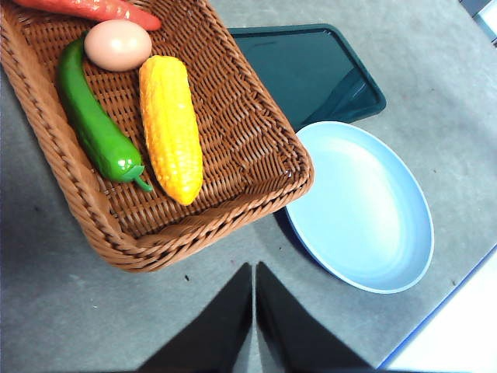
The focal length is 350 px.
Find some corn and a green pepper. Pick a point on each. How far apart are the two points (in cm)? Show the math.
Corn: pixel (170, 128), depth ≈ 28.6 cm
Green pepper: pixel (93, 123), depth ≈ 27.2 cm
Gap in the image plane ≈ 5.5 cm
Depth gap = 28.6 - 27.2 = 1.4 cm
Total distance = √(gap in the image plane² + depth gap²) = √(5.5² + 1.4²) = 5.7 cm
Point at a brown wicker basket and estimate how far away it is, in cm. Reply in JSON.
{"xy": [240, 131], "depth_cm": 34.7}
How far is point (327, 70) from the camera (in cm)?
50.1
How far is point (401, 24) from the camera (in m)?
0.68
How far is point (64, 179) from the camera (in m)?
0.22
